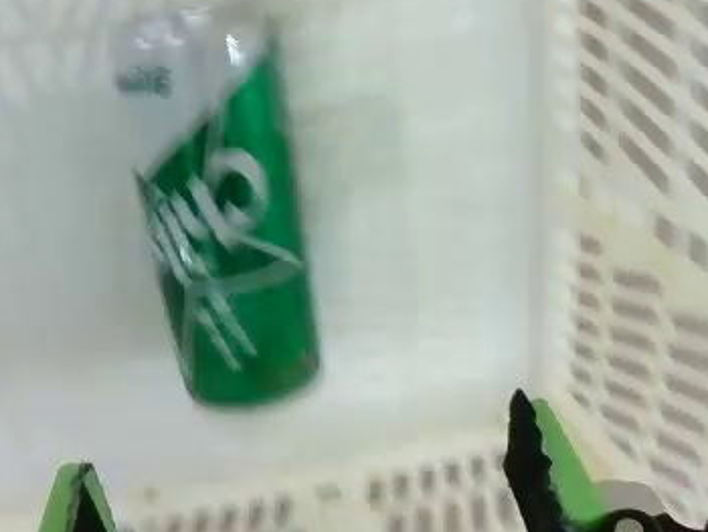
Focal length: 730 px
Seen from the camera, of pixel x=132, y=237 and pixel x=482, y=391 the further one is pixel x=482, y=391.
Looking through the camera, pixel x=395, y=518 is about 28 cm away.
The z-distance from the camera to pixel x=348, y=249 is 28 cm.
